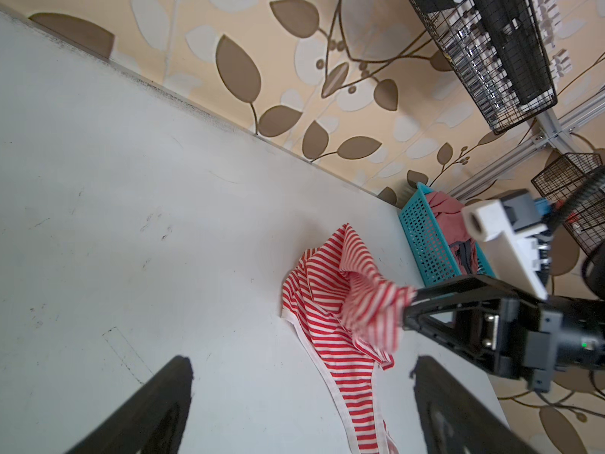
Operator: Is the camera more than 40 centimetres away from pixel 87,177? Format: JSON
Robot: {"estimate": false}
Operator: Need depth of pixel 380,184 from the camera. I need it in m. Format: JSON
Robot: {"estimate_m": 0.783}
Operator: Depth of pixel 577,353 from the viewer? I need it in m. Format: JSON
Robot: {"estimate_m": 0.200}
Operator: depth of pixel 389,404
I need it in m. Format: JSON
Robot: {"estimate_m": 0.409}
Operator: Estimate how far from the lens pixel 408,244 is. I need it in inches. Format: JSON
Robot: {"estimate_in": 29.1}
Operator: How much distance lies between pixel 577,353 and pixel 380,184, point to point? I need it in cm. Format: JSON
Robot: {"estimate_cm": 62.2}
